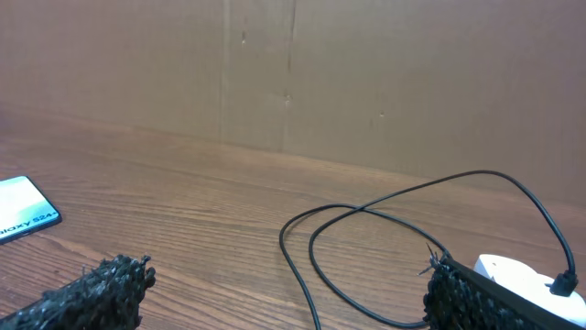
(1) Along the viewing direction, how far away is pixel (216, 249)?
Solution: 0.368 m
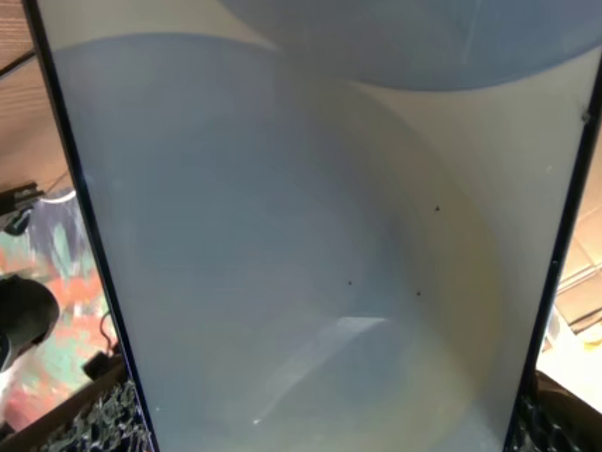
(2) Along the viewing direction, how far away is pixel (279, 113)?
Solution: 0.061 m
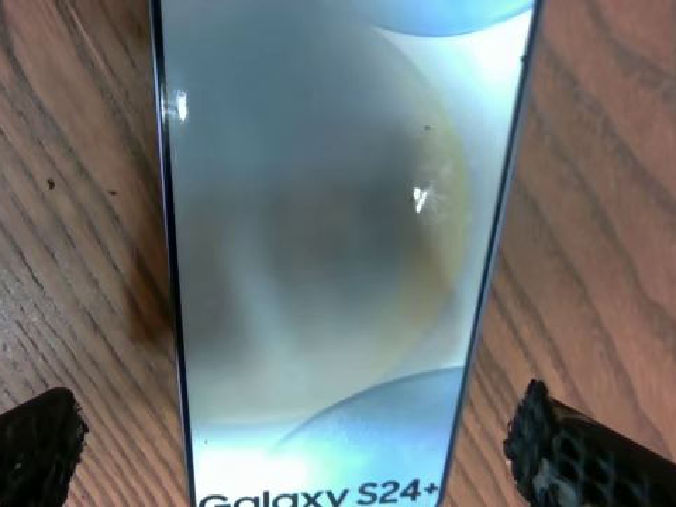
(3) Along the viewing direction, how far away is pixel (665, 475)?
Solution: 0.065 m
